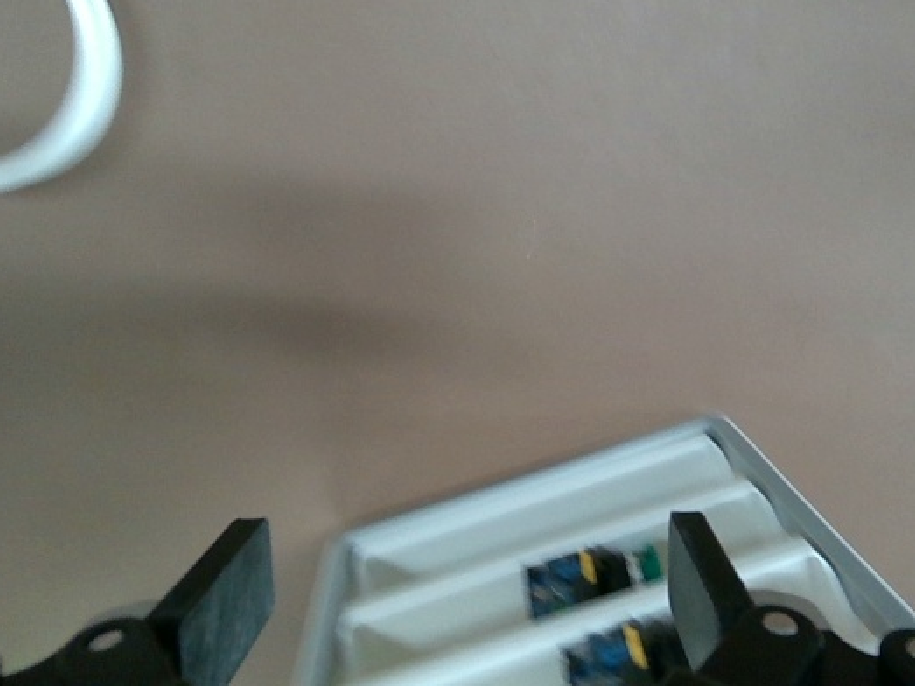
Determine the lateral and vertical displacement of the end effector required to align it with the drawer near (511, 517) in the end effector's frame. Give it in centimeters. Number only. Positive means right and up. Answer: (1, -13)
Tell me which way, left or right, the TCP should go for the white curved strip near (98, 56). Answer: left
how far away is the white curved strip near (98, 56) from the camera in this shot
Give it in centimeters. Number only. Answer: 37
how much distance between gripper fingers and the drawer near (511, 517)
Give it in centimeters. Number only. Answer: 31
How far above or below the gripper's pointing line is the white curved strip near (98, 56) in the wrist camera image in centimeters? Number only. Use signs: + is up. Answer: 16
